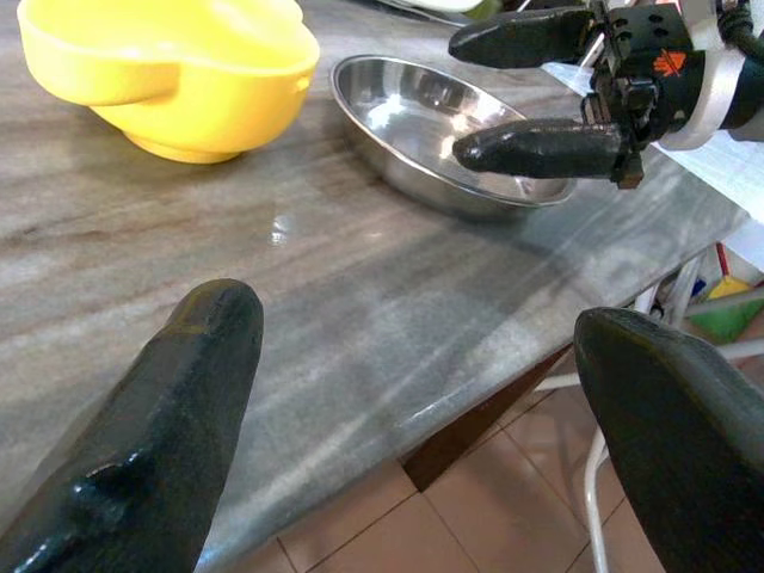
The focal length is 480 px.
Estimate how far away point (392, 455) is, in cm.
16.2
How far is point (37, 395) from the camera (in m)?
0.128
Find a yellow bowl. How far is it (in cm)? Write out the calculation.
Pixel: (203, 80)
Edges: (38, 81), (309, 81)
Size in the image = 309 - 38 = 271 px
Physical size ≈ 9.5 cm
Depth = focal length × physical size / size in the image = 480 × 9.5 / 271 = 16.8 cm
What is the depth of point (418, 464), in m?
0.905
